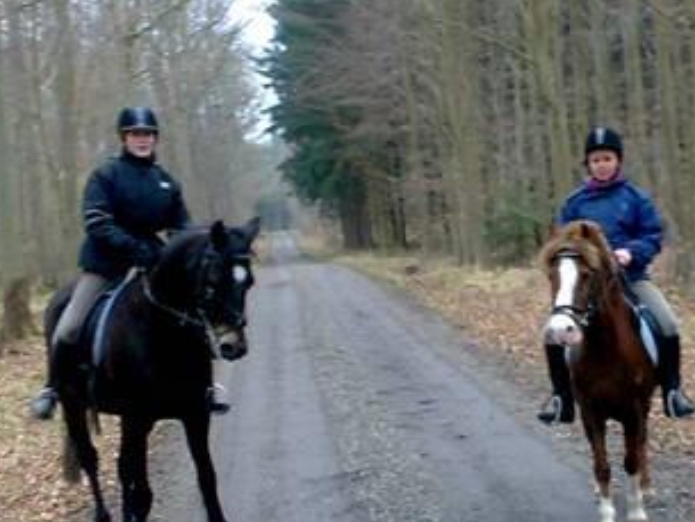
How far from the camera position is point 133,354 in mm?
8771

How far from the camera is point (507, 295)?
95.1 feet

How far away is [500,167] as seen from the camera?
4284cm

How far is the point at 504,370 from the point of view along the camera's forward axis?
57.2 feet

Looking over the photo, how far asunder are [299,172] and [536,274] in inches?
1306

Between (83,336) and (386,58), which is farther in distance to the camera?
(386,58)

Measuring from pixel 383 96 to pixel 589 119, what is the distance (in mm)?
13692

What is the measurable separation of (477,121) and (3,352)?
19.6 metres

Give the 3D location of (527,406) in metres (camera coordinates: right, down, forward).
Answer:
(2.01, 1.63, 14.23)

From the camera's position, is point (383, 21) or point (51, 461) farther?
point (383, 21)

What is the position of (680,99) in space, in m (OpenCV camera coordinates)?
(7.81, -3.82, 29.97)

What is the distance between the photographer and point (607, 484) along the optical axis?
8696 millimetres

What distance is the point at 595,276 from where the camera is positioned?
28.1ft

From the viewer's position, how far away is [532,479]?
34.6 ft

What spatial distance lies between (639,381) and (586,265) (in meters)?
1.06

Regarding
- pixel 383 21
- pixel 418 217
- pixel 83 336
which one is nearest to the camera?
pixel 83 336

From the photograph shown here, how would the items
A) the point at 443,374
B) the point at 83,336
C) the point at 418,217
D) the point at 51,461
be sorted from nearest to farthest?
the point at 83,336
the point at 51,461
the point at 443,374
the point at 418,217

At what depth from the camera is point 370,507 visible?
9909 millimetres

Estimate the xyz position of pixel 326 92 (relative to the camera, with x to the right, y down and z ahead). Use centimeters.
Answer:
(-68, -629, 4959)

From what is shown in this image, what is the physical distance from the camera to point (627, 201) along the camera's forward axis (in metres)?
9.55

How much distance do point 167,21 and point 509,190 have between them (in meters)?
14.0

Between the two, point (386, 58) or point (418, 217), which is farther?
point (418, 217)

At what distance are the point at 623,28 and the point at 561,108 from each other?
10.8 ft
